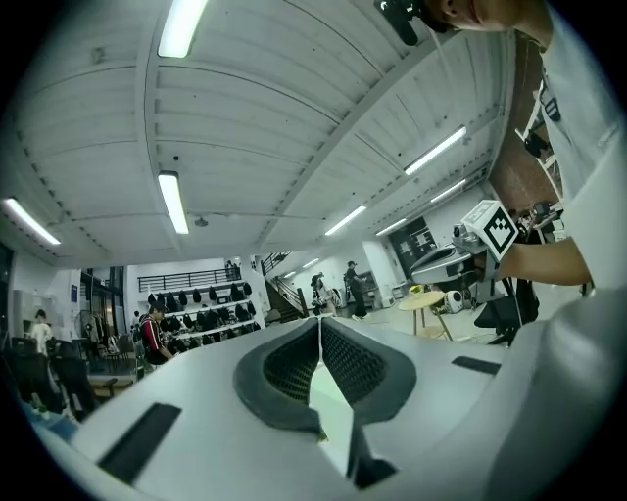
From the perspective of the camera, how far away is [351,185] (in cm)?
268.9

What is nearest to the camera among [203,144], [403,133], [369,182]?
[203,144]

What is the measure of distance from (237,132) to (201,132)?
37.0 centimetres

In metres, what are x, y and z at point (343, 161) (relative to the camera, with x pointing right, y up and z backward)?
(0.426, 1.308, -2.063)

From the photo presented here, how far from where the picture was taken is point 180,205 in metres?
1.32

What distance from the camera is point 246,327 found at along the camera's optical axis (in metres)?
2.52

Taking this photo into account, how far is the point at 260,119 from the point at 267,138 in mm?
242

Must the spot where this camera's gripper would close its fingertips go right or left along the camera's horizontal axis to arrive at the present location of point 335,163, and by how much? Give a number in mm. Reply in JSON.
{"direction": "right", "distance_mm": 295}

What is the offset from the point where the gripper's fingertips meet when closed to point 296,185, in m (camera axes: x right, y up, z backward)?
(-0.306, 1.015, -2.082)

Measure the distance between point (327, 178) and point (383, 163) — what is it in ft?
3.47

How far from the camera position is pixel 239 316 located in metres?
2.52

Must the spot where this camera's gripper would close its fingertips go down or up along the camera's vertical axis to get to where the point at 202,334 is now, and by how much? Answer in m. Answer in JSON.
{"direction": "down", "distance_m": 1.479}

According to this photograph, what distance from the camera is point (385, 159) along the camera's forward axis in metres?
2.17

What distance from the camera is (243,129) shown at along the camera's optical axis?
118.3 centimetres

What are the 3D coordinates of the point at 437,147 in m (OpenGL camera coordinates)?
(1.791, 1.472, -1.551)

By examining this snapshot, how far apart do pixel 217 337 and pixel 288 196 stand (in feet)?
9.51

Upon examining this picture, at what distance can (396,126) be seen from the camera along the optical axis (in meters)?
1.55

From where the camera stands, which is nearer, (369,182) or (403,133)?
(403,133)

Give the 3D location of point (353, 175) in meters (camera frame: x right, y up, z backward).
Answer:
(0.667, 1.270, -2.431)

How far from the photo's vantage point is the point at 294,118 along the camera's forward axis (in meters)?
1.25

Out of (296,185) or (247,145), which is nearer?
(247,145)

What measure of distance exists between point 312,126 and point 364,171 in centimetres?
136.1

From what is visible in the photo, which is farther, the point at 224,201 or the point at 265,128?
the point at 224,201

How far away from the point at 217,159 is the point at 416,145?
9.908 feet

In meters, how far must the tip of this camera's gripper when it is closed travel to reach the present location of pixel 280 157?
2.03

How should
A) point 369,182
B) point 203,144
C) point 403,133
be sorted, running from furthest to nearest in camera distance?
1. point 369,182
2. point 403,133
3. point 203,144

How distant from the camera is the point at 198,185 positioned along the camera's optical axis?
62.05 inches
